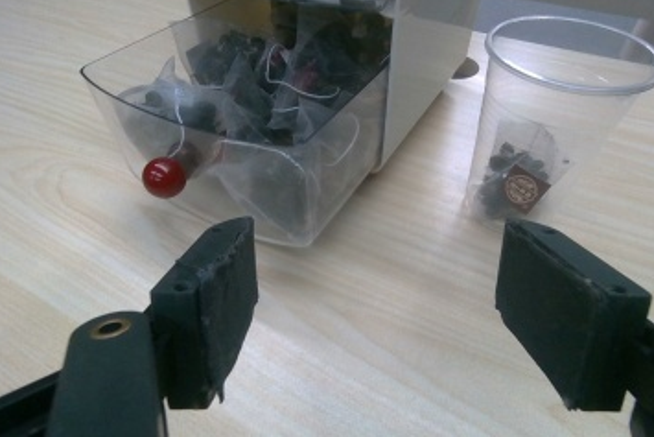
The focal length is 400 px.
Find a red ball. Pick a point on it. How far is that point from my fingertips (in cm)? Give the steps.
Where the fingertips would meet: at (371, 238), depth ~ 11.2 cm
Red ball: at (163, 172), depth ~ 16.4 cm
Ahead = object depth - fingertip depth = 16.4 - 11.2 = 5.2 cm
Right of the fingertips ~ -8.1 cm
Down from the fingertips ~ -2.4 cm
Total distance = sqrt(ahead**2 + right**2 + down**2) = sqrt(5.2**2 + (-8.1)**2 + (-2.4)**2) = 9.9 cm
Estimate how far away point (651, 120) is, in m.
0.298
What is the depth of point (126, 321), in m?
0.066
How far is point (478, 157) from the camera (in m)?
0.207
